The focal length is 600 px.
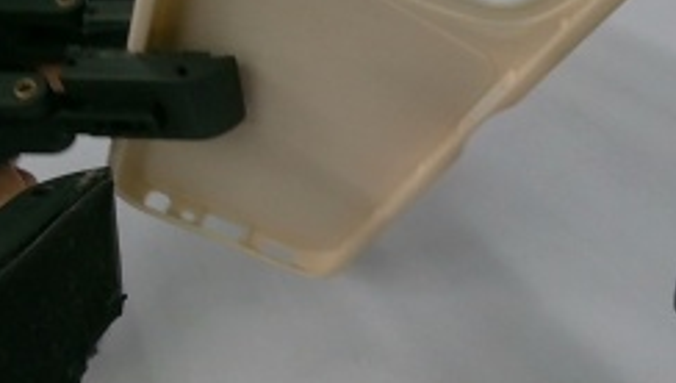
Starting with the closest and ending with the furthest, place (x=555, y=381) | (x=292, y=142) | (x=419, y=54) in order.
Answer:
1. (x=419, y=54)
2. (x=292, y=142)
3. (x=555, y=381)

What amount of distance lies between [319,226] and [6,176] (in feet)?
0.285

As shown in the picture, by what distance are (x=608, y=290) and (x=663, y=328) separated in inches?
0.74

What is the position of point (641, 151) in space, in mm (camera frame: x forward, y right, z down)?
(212, 107, -14)

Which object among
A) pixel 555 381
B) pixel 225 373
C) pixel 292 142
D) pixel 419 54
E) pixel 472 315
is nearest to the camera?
pixel 419 54

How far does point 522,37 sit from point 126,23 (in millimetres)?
95

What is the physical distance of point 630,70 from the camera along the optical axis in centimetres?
23.2

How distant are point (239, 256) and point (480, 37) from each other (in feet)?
0.569

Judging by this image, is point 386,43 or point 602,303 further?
point 602,303

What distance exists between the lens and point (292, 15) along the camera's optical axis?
0.426 ft

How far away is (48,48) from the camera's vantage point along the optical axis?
157 mm

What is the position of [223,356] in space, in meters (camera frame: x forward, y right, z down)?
(0.243, -0.045, 0.065)

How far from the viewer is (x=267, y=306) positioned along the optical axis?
0.811 ft

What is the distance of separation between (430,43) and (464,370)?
0.115m

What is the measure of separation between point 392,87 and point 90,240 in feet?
0.264

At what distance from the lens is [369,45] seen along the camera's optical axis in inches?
5.17

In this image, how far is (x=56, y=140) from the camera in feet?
0.469

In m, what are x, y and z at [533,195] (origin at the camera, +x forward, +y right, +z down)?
(0.221, 0.071, 0.001)

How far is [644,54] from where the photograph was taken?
23.3 cm

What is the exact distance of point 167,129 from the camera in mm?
143

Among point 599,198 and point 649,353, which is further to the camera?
point 599,198

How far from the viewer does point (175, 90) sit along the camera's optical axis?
0.135m

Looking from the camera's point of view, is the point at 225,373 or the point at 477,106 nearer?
the point at 477,106
